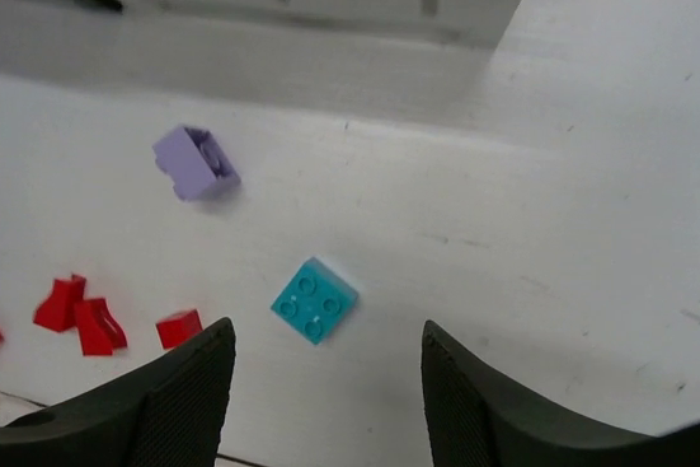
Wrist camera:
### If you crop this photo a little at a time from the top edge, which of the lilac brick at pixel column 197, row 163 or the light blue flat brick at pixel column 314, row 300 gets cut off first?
the lilac brick

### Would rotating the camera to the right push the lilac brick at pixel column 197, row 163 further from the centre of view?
yes

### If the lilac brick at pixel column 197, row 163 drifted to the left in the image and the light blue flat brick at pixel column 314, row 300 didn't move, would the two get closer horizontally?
no

